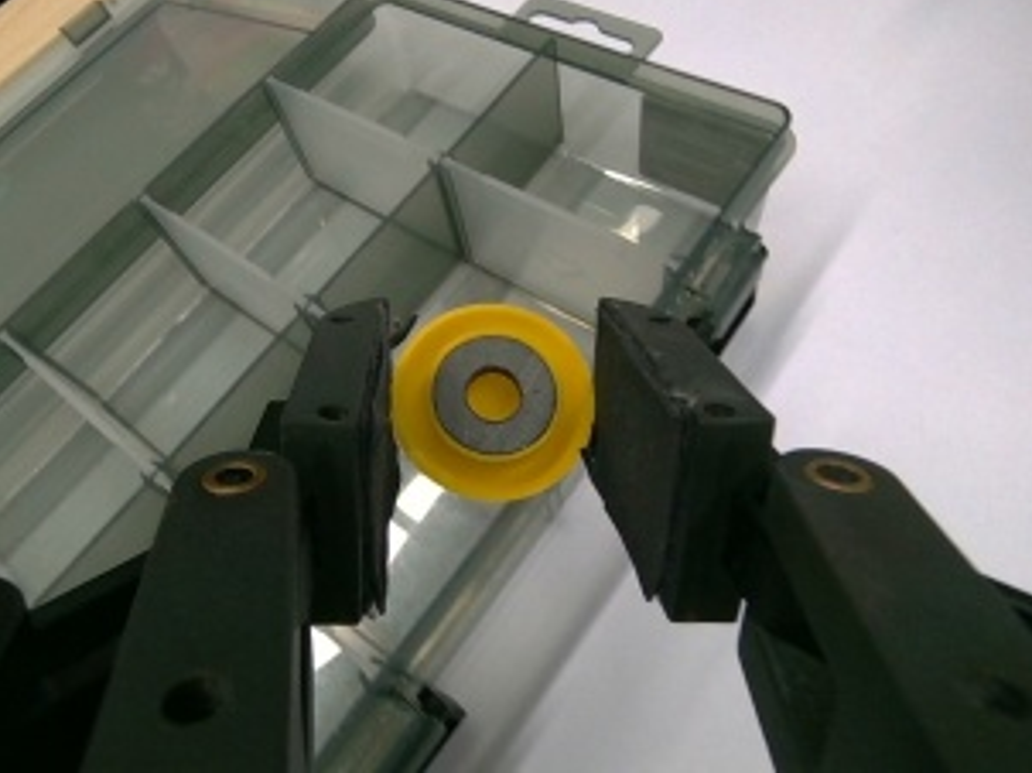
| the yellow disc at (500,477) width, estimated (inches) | 1 |
